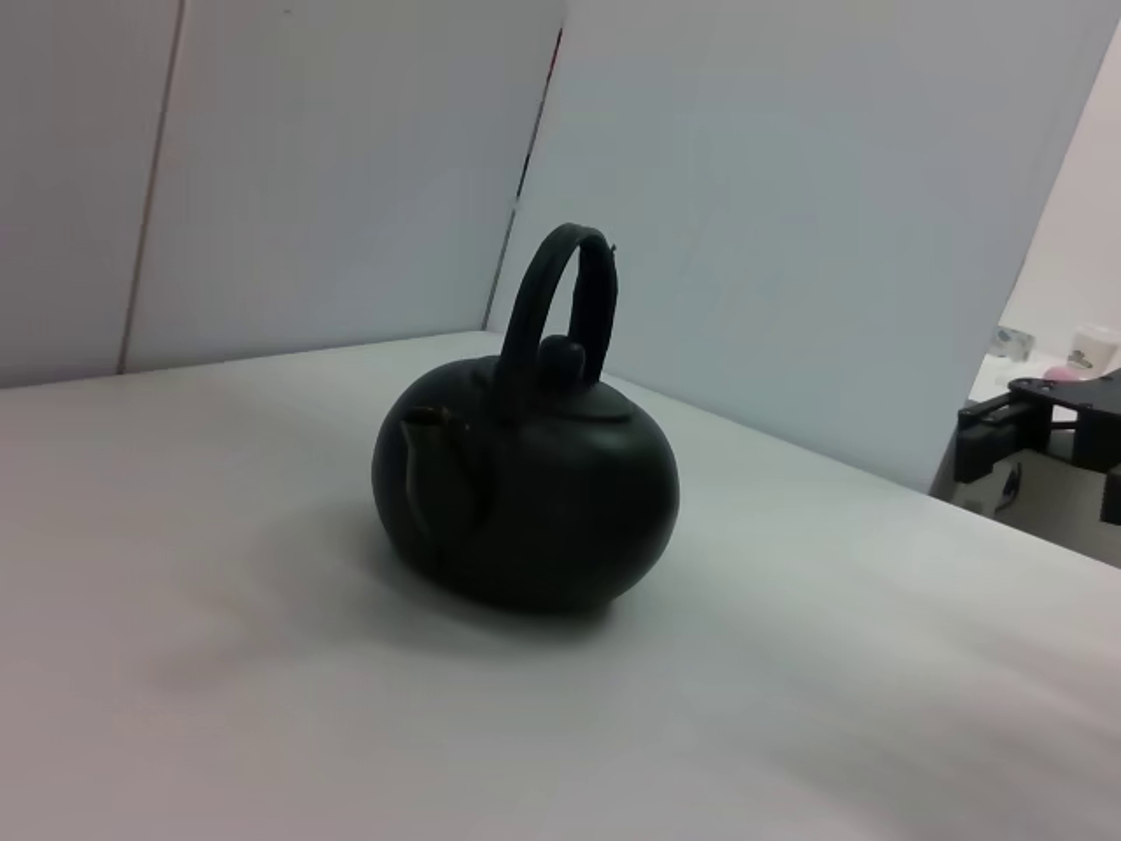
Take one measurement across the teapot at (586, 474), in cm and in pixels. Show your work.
Real size ≈ 11.7 cm
Edge pixels: (462, 359), (664, 546)
Size in the image = √((664 − 462)² + (546 − 359)²) = 275 px
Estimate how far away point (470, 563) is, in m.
0.417
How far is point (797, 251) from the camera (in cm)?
82.3
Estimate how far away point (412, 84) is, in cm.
72.2
